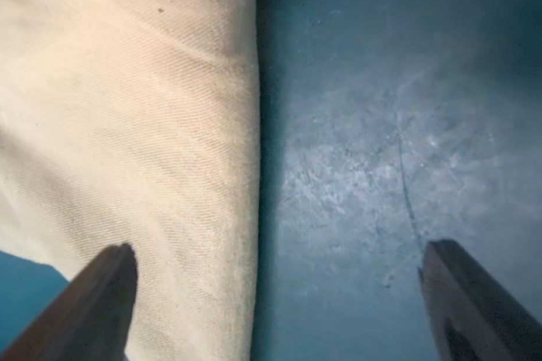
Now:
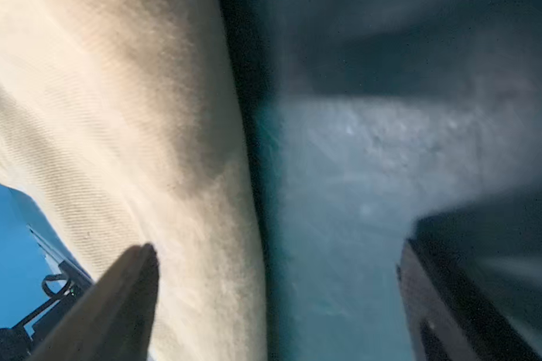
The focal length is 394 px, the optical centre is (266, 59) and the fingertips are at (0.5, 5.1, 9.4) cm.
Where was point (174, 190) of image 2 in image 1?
[220, 189]
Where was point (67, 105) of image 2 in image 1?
[118, 141]
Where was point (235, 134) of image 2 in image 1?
[258, 156]
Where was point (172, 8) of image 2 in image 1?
[244, 72]
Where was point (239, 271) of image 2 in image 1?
[246, 260]
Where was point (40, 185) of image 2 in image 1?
[52, 218]
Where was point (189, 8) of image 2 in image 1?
[251, 73]
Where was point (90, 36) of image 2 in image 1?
[196, 85]
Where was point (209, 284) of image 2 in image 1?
[226, 268]
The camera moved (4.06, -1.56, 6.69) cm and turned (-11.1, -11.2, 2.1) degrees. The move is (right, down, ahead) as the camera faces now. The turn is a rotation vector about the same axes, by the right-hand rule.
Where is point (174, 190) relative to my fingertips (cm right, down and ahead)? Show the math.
Same point in image 1: (220, 189)
Lens distortion: small
Without the rotation = (220, 189) rotated by (11.1, 11.2, -2.1) degrees = (301, 108)
Shift in x = 301 − 174 = 127 px
Pixels from centre = 301 − 266 = 35 px
Depth = (focal length × move right − pixels from centre × move ahead) ÷ shift = (394 × 4.06 − 35 × 6.69) ÷ 127 = (1599.64 − 234.15) ÷ 127 = 1365.49 ÷ 127 = 10.8 cm
Right of the camera ≈ -2.5 cm
Down from the camera ≈ 3.4 cm
From the fingertips = (right, down, depth) − fingertips = (-2.5, 3.4, 10.8) − (0.5, 5.1, 9.4) = (-3.0, -1.7, 1.4) cm
Between the fingers? no
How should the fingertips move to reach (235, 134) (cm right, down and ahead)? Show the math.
Same point in image 1: (258, 156)
Lens distortion: small
Without the rotation = (258, 156) rotated by (11.1, 11.2, -2.1) degrees = (337, 77)
Shift in x = 337 − 235 = 102 px
Pixels from centre = 337 − 266 = 71 px
Depth = (focal length × move right − pixels from centre × move ahead) ÷ shift = (394 × 4.06 − 71 × 6.69) ÷ 102 = (1599.64 − 474.99) ÷ 102 = 1124.65 ÷ 102 = 11.0 cm
Right of the camera = (x − centre x) × depth ÷ focal length = (235 − 266) × 11.0 ÷ 394 = -0.9 cm
Down from the camera = (y − centre y) × depth ÷ focal length = (134 − 59) × 11.0 ÷ 394 = 2.1 cm
From the fingertips = (right, down, depth) − fingertips = (-0.9, 2.1, 11.0) − (0.5, 5.1, 9.4) = (-1.4, -3.0, 1.6) cm
Between the fingers? no
